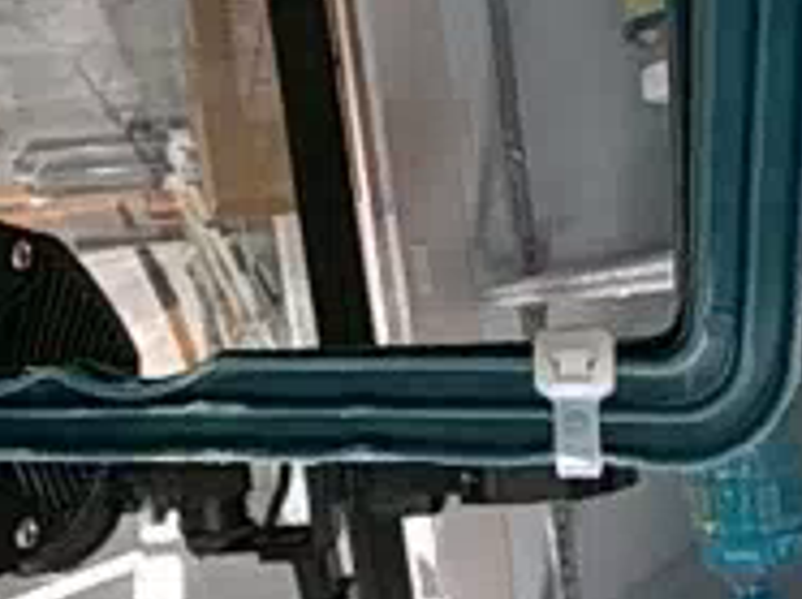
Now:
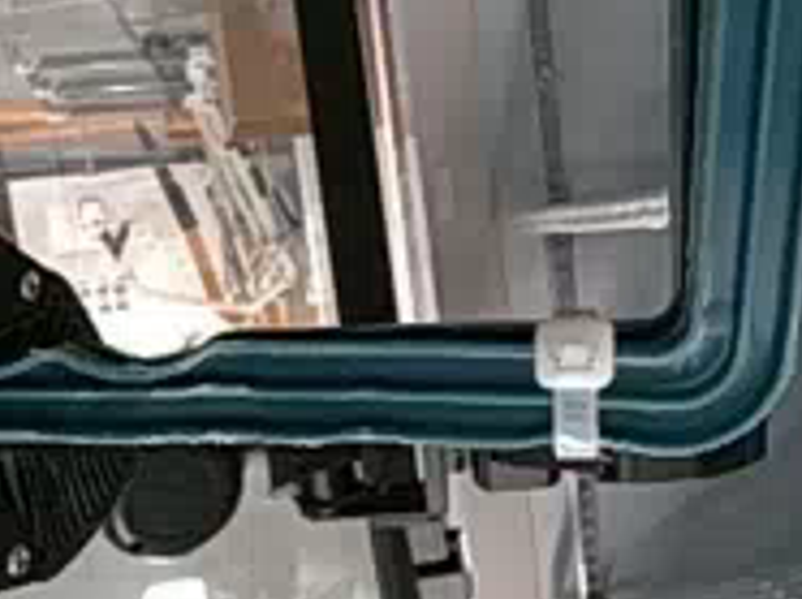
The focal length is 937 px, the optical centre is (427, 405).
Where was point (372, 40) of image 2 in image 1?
[348, 127]
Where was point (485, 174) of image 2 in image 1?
[457, 249]
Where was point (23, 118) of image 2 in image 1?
[7, 201]
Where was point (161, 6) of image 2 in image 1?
[145, 96]
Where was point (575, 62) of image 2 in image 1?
[539, 144]
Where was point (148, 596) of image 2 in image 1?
out of view
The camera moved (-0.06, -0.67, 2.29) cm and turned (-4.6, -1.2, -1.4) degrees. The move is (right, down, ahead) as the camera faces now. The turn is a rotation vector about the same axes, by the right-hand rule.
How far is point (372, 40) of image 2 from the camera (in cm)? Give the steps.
Match in image 1: (348, 127)
Lens distortion: small
Without the rotation = (348, 127) rotated by (4.6, 1.2, 1.4) degrees = (374, 42)
Shift in x = 374 - 372 = 2 px, too small to triangulate
Estimated depth ~ 63.6 cm
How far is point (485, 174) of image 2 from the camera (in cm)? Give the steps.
Match in image 1: (457, 249)
Lens distortion: small
Without the rotation = (457, 249) rotated by (4.6, 1.2, 1.4) degrees = (482, 171)
Shift in x = 482 - 485 = -3 px, too small to triangulate
Estimated depth ~ 63.1 cm
